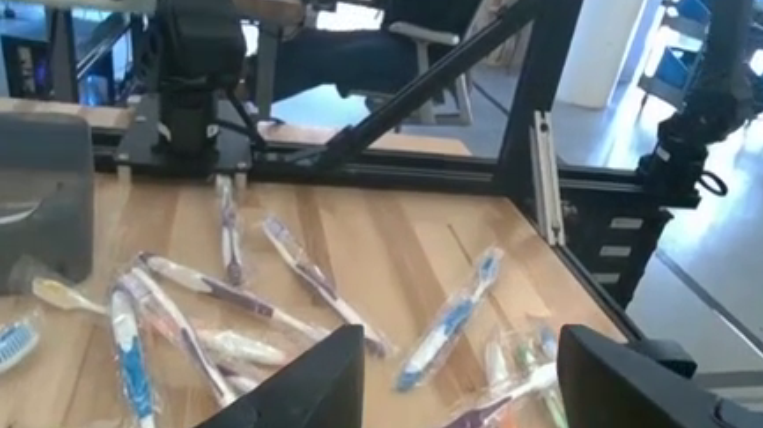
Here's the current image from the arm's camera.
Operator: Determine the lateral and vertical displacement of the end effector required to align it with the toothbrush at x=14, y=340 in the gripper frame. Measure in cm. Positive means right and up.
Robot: -24.6, -10.6
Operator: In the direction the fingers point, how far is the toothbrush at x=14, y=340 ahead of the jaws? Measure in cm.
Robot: 19.3
